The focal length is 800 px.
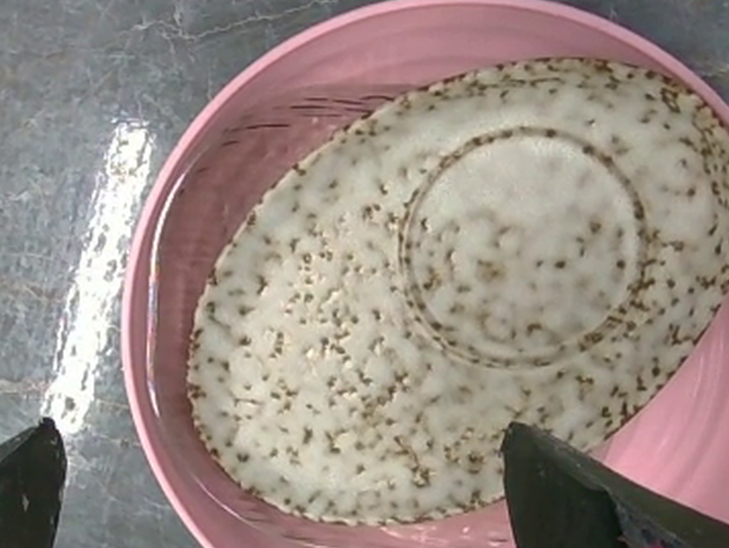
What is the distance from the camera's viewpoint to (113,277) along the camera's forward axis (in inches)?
10.81

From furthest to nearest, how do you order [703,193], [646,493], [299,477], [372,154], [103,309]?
[103,309] > [299,477] > [372,154] > [703,193] > [646,493]

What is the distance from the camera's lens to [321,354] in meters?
0.249

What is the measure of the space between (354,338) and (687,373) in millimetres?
101

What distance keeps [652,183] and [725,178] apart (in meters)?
0.020

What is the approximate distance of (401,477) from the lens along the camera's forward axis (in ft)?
0.809

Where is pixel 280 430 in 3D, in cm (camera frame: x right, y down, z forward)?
(-2.7, 5.1, 25.5)

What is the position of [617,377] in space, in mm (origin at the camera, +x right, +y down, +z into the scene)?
(69, 29, 224)

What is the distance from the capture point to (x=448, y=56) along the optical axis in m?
0.239

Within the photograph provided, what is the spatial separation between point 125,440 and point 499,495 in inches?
5.26

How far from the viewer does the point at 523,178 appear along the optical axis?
0.227m

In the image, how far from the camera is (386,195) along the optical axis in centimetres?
23.8

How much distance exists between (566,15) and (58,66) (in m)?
0.166

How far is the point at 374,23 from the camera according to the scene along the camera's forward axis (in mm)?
232

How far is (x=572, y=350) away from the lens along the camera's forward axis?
0.749 ft

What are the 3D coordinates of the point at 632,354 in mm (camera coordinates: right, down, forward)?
(72, 22, 223)

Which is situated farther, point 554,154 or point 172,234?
point 172,234

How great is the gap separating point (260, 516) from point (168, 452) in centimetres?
3.7

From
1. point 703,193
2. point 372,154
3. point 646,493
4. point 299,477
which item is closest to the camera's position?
point 646,493

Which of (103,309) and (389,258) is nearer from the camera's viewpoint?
(389,258)

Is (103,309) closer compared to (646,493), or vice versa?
(646,493)

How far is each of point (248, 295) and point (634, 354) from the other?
11.4cm

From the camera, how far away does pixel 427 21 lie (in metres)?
0.232
